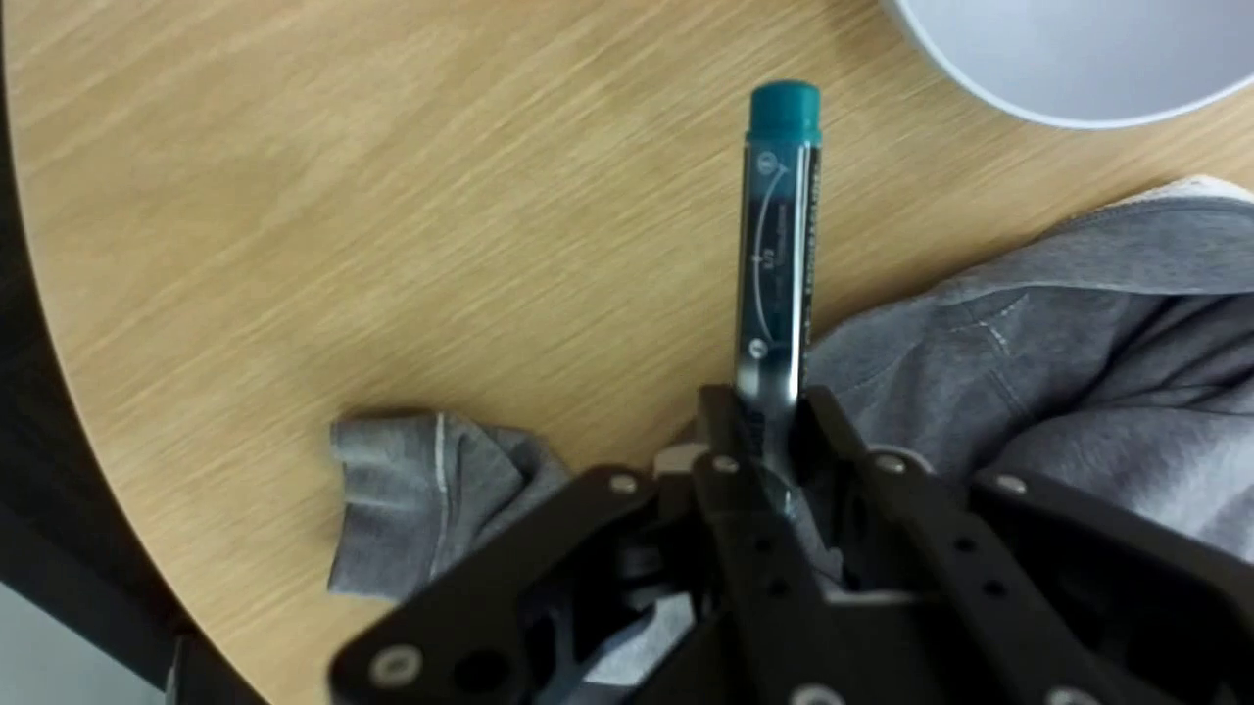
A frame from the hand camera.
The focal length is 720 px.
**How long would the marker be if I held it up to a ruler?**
~0.078 m.

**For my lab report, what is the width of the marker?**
~0.015 m.

